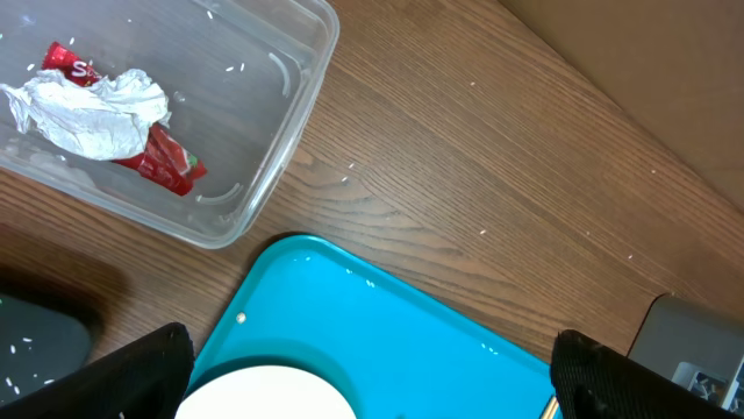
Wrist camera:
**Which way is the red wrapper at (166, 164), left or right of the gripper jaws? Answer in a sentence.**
Horizontally, the red wrapper at (166, 164) is offset from the gripper to the left.

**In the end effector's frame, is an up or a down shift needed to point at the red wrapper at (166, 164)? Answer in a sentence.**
To aim directly at the red wrapper at (166, 164), the end effector must shift, in its own frame, down.

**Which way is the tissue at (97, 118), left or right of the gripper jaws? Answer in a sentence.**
Horizontally, the tissue at (97, 118) is offset from the gripper to the left.

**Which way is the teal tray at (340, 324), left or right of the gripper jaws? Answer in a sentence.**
Horizontally, the teal tray at (340, 324) is offset from the gripper to the left.

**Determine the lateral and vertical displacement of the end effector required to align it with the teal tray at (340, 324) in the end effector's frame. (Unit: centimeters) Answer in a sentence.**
The alignment correction needed for the teal tray at (340, 324) in the gripper's own frame is 3.3 cm to the left and 19.1 cm down.

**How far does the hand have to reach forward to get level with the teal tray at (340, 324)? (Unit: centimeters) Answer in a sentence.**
To be level with the teal tray at (340, 324), the gripper must still advance 21.4 cm.

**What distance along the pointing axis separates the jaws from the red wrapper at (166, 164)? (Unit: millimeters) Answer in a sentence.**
The remaining forward travel before the fingers are even with the red wrapper at (166, 164) is 211 mm.

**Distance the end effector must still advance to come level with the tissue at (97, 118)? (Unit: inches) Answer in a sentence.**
Moving straight along its axis, the tool tip reaches the level of the tissue at (97, 118) after 7.6 in.

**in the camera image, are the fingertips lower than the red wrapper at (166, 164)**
Yes.

